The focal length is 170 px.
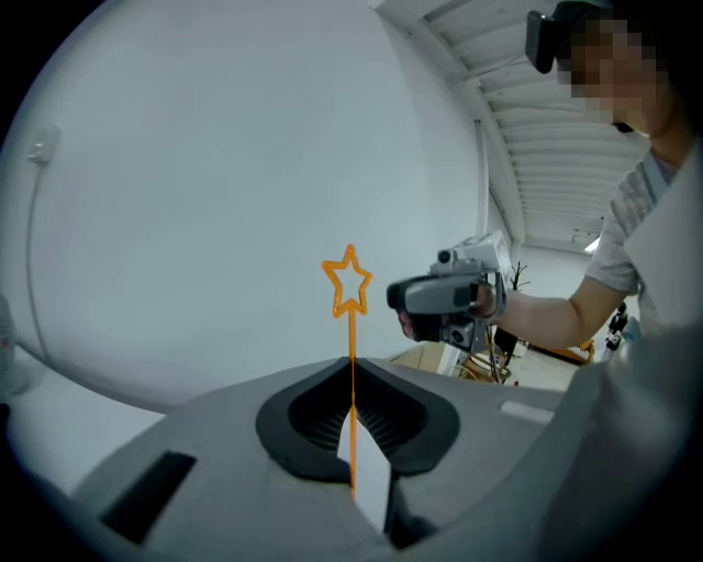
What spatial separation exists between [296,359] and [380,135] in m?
0.700

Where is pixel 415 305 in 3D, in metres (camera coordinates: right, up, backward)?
(0.053, -0.024, -0.133)

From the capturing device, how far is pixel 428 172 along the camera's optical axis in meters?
0.575

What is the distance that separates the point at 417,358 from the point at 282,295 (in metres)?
0.668

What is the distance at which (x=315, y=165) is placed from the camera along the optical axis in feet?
1.116

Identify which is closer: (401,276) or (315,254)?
(315,254)

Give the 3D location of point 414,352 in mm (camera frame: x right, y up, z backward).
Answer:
(278, -338, -677)

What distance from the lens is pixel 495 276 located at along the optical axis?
15.5 centimetres

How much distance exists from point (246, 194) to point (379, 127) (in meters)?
0.440

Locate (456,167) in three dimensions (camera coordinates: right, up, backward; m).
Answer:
(0.564, 0.597, -0.716)

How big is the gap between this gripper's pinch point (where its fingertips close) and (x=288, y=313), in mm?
311

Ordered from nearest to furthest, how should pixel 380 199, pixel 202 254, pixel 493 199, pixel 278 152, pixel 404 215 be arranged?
pixel 202 254
pixel 278 152
pixel 380 199
pixel 404 215
pixel 493 199

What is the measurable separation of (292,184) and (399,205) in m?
0.340

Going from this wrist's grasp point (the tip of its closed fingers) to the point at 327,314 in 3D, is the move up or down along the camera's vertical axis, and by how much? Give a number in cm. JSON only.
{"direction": "down", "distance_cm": 4.6}

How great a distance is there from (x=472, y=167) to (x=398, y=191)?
3.013 ft

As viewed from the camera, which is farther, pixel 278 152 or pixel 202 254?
pixel 278 152

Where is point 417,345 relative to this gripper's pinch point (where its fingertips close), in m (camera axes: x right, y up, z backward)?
(0.300, -0.267, -0.608)

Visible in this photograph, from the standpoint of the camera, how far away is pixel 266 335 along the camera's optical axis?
35.4cm

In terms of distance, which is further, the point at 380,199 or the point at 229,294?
the point at 380,199

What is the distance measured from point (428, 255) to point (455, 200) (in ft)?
1.275

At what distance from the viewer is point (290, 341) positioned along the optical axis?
388mm

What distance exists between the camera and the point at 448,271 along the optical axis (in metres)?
0.199

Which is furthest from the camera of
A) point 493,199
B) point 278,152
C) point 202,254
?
point 493,199

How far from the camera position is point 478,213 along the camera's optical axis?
985 mm

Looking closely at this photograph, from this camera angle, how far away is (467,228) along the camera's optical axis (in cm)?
88.4

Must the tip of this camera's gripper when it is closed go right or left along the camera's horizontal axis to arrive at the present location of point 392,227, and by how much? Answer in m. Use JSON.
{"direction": "right", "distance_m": 0.120}

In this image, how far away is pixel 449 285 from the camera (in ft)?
0.456
